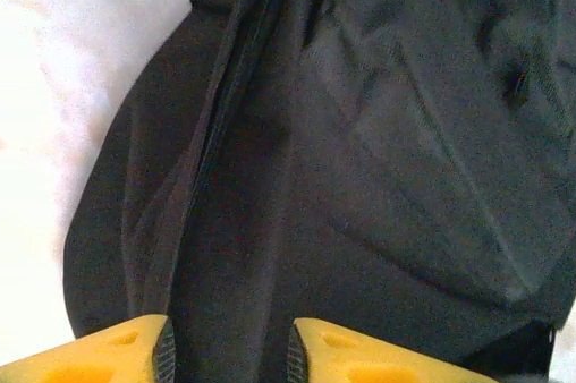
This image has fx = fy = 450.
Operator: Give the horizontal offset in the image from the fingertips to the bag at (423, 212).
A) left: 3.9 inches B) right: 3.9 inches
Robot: B
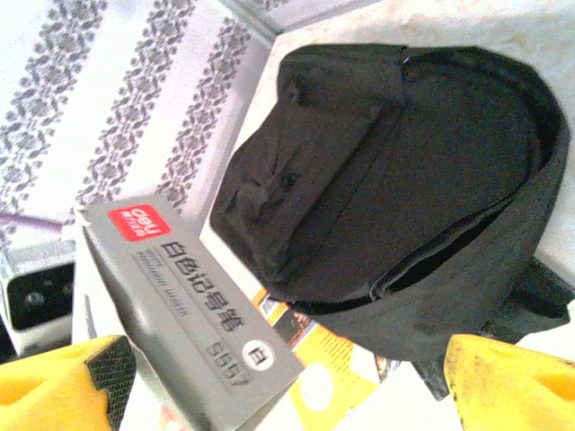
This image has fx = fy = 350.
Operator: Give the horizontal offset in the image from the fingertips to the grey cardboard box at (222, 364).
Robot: Left: 0.7 inches
